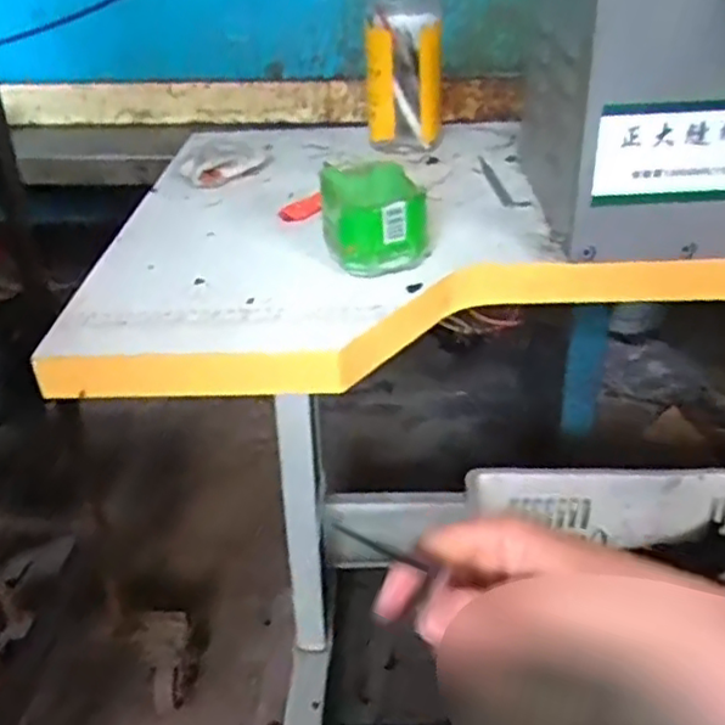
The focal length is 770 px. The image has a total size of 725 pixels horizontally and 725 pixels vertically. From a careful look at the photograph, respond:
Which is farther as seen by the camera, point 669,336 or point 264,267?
point 669,336

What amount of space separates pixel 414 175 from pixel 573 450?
3.210 feet

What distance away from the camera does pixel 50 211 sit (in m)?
1.21

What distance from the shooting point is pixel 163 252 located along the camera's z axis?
0.68m

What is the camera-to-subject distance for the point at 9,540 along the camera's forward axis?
100.9 centimetres

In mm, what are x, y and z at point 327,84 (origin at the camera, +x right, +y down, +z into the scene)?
(-54, -433, 1185)

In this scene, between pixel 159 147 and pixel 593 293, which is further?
pixel 159 147

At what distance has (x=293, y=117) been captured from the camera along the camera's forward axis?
121.0 centimetres

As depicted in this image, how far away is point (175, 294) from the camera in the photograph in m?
0.63

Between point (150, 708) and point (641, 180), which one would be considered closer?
point (641, 180)

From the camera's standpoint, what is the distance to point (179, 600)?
4.445 feet

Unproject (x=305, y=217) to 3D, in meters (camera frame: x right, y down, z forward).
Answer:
(-0.054, -0.138, 0.724)

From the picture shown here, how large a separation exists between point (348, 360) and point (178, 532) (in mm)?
885

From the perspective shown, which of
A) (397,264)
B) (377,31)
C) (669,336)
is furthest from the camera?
(669,336)

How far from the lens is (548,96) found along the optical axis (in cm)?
68.8

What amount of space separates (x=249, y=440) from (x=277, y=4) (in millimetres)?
679

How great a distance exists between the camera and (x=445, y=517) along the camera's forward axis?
1127 mm

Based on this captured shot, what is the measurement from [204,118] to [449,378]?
963 millimetres

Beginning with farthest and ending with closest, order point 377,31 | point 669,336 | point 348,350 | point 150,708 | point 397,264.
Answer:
point 669,336 → point 150,708 → point 377,31 → point 397,264 → point 348,350

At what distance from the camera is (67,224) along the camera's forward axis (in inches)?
48.17

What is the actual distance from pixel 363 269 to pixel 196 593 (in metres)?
0.94

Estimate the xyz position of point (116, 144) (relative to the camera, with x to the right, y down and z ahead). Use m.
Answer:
(-0.377, -0.334, 1.164)

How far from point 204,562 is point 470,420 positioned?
0.69m
